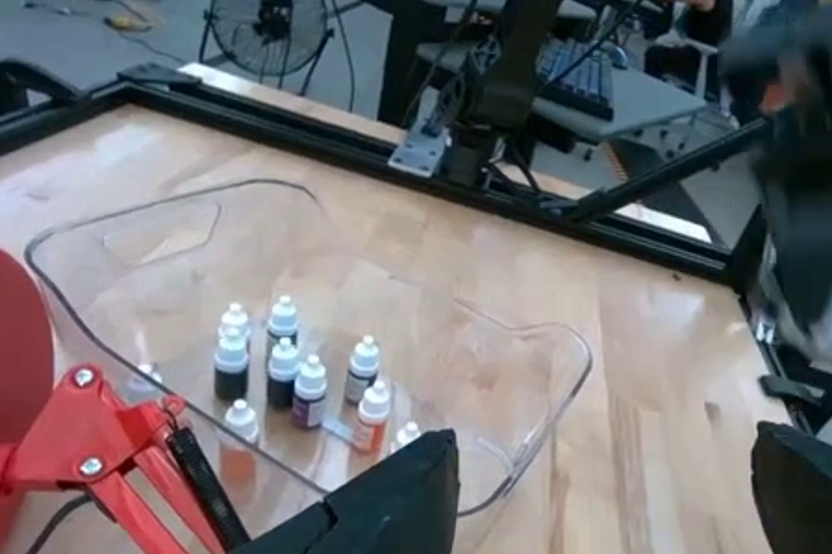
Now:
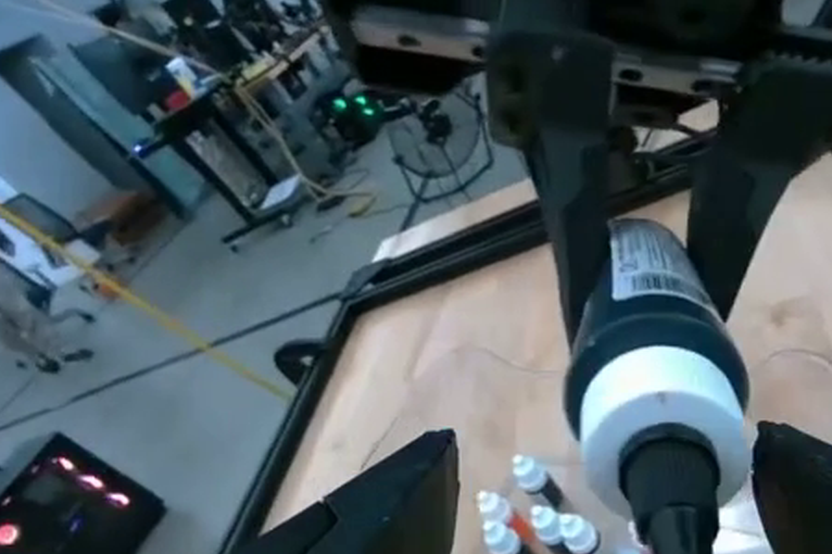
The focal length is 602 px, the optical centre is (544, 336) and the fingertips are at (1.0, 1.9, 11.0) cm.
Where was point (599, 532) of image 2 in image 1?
[328, 390]
